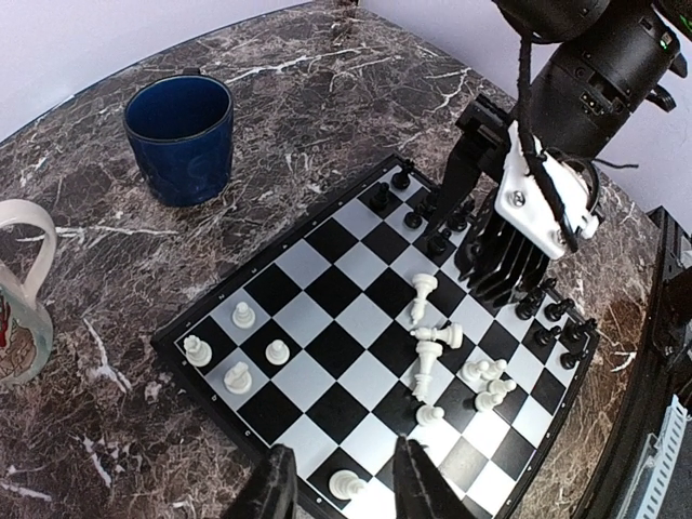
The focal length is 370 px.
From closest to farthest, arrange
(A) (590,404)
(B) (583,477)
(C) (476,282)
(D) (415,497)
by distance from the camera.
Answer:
1. (D) (415,497)
2. (C) (476,282)
3. (B) (583,477)
4. (A) (590,404)

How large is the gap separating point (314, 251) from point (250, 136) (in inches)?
6.19

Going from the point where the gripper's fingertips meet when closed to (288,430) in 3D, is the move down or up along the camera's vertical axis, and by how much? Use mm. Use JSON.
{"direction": "down", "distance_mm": 55}

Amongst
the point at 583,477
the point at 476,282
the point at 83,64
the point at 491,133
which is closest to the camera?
the point at 476,282

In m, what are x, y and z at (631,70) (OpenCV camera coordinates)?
(0.148, -0.095, 0.128)

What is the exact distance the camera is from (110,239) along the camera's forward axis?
0.280m

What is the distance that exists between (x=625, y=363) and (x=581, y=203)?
0.286 meters

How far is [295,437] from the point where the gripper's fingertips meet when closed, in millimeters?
143

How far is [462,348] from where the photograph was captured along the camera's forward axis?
269 millimetres

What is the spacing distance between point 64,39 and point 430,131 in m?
0.476

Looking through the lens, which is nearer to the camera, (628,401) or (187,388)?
(187,388)

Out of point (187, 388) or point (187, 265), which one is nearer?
point (187, 388)

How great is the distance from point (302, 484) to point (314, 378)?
72 millimetres

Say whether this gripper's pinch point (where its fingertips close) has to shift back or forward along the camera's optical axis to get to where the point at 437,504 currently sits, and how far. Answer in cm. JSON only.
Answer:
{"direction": "back", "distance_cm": 3.1}

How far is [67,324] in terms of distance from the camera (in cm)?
23.8

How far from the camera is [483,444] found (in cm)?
23.5

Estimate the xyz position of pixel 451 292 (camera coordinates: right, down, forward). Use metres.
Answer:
(0.093, 0.025, 0.292)

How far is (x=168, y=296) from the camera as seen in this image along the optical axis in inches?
10.51

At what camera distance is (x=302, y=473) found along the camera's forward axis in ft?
0.686

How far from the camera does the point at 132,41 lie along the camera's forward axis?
39.7cm

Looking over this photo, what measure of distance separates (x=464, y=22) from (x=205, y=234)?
1.819 ft

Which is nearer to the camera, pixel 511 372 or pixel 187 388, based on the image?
pixel 187 388

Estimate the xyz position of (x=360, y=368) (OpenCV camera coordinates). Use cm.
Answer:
(1.6, 7.4, 25.0)

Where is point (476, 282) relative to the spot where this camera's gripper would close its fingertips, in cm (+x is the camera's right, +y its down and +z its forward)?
(5.4, -4.5, 5.1)

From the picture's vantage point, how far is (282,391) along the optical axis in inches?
9.20

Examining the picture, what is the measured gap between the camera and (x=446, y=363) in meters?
0.261

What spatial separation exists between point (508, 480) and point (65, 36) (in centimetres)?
64.6
